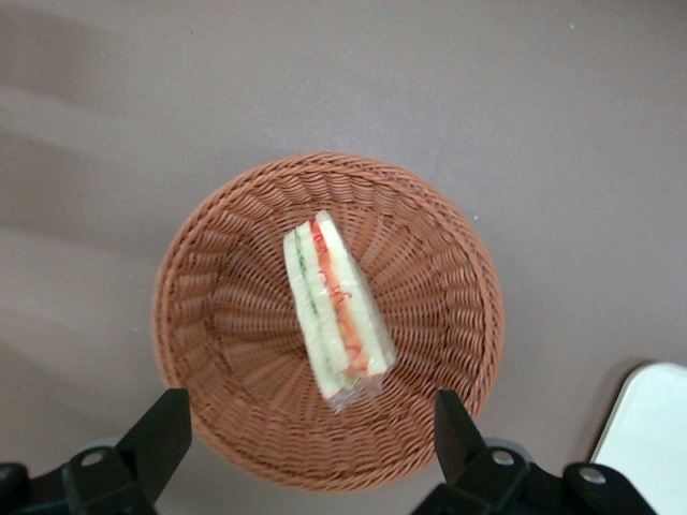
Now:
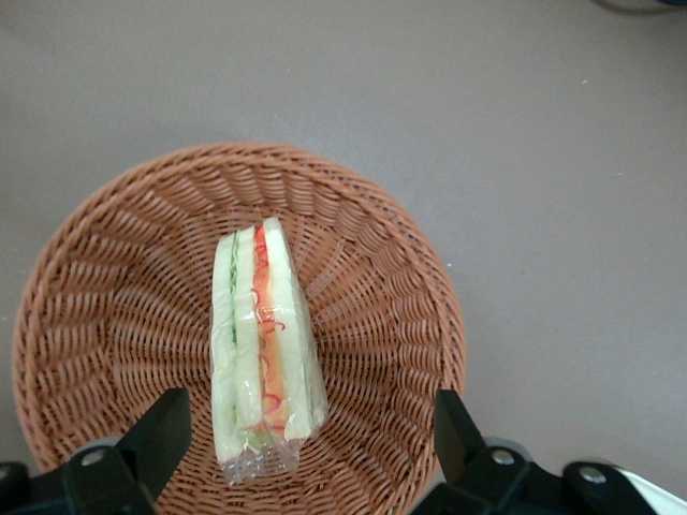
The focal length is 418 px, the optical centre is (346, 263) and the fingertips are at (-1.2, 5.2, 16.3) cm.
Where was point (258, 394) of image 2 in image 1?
[342, 347]
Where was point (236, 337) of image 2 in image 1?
[317, 309]
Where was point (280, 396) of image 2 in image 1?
[359, 346]
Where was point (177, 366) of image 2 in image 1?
[271, 341]
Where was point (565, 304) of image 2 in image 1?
[585, 230]
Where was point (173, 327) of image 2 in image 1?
[262, 312]
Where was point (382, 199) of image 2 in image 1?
[408, 178]
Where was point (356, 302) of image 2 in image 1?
[402, 264]
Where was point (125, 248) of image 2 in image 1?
[213, 258]
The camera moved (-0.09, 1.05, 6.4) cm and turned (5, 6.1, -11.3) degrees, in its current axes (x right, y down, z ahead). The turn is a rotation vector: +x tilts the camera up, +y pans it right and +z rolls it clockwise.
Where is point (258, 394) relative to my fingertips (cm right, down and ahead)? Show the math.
Match in image 1: (342, 347)
Lens distortion: small, but the point shifts too little to triangulate reliably
Estimated depth: about 20.6 cm
Right of the camera = (x - centre x) * depth / focal length = (258 - 346) * 20.6 / 418 = -4.3 cm
Down from the camera = (y - centre y) * depth / focal length = (394 - 263) * 20.6 / 418 = 6.5 cm
Offset = (right, down, depth) - fingertips = (-4.3, 6.5, 20.6) - (-1.2, 5.2, 16.3) = (-3.1, 1.3, 4.3) cm
If I closed now, would that point be between the fingertips? no
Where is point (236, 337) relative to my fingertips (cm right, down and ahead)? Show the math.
Match in image 1: (317, 309)
Lens distortion: small
With the camera's turn undone = (317, 309) rotated by (-5, -6.1, 11.3) degrees = (259, 336)
Parallax in x = 259 - 236 = 23 px
Pixels from centre = 259 - 346 = -87 px
Depth = (focal length * move right - pixels from centre * move ahead) / parallax = (418 * (-0.09) - (-87) * 6.4) / 23 = (-37.62 - (-556.8)) / 23 = 519.18 / 23 = 22.6 cm
Right of the camera = (x - centre x) * depth / focal length = (236 - 346) * 22.6 / 418 = -5.9 cm
Down from the camera = (y - centre y) * depth / focal length = (337 - 263) * 22.6 / 418 = 4.0 cm
Offset = (right, down, depth) - fingertips = (-5.9, 4.0, 22.6) - (-1.2, 5.2, 16.3) = (-4.7, -1.2, 6.3) cm
If I closed now, would that point be between the fingertips? no
